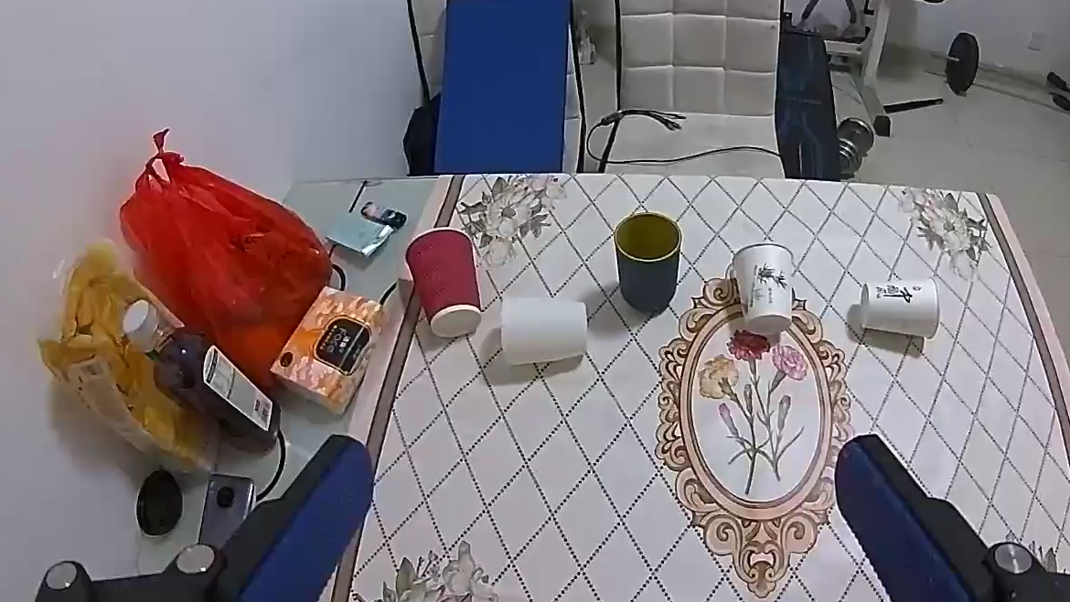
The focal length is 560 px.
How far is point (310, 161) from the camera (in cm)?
92.1
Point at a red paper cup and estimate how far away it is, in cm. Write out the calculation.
Pixel: (442, 282)
Opposite edges: (433, 229), (461, 336)
Span in pixels = sqrt((461 - 433)^2 + (336 - 229)^2) = 111 px
True span ≈ 13.2 cm
Depth = focal length * true span / span in pixels = 560 * 13.2 / 111 = 66.6 cm
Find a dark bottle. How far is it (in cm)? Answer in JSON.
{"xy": [208, 373], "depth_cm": 46.5}
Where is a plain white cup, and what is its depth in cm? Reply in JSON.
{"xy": [543, 331], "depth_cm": 58.5}
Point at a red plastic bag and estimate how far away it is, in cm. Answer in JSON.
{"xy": [224, 247], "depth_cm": 55.6}
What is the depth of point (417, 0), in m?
1.198
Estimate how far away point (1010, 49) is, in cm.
210.5
